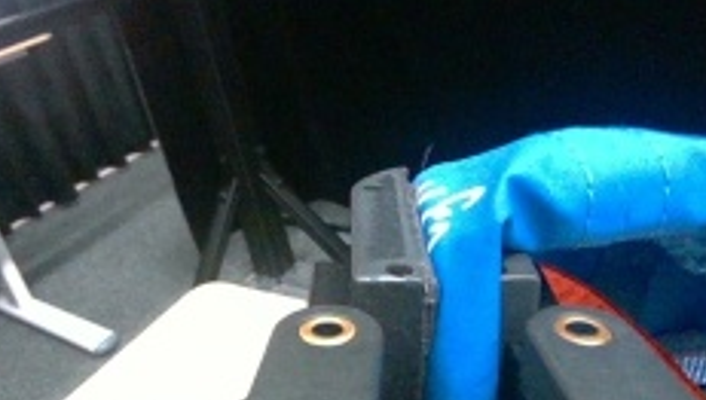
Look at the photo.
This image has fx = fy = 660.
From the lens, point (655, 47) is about 1.09 m away.
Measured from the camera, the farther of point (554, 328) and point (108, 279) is point (108, 279).
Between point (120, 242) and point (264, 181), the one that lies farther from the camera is point (120, 242).
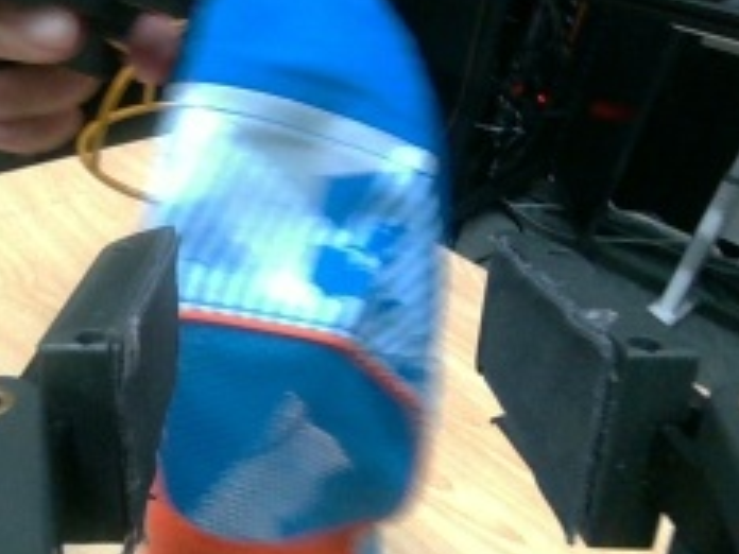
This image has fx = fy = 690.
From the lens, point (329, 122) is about 0.15 m away.
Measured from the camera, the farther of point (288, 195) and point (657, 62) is point (657, 62).
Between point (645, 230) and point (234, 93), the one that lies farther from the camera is point (645, 230).
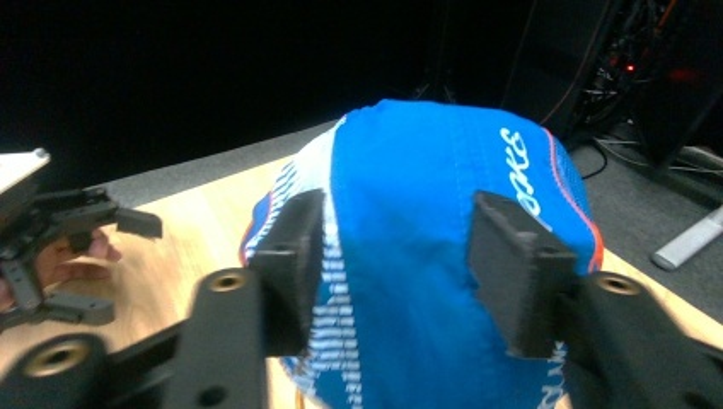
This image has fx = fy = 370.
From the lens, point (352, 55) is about 1.32 m away.
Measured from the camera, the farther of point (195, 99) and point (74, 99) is point (195, 99).
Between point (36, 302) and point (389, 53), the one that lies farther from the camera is point (389, 53).
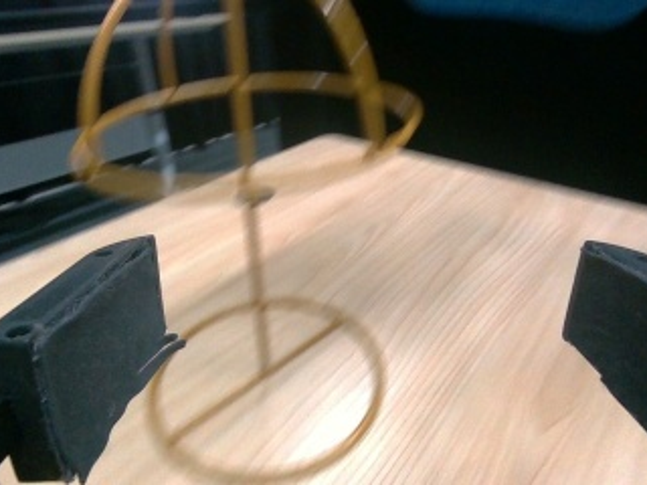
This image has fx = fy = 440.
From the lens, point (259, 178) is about 0.60 m away.
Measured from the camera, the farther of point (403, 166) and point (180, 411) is point (403, 166).
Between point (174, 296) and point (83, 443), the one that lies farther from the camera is point (174, 296).
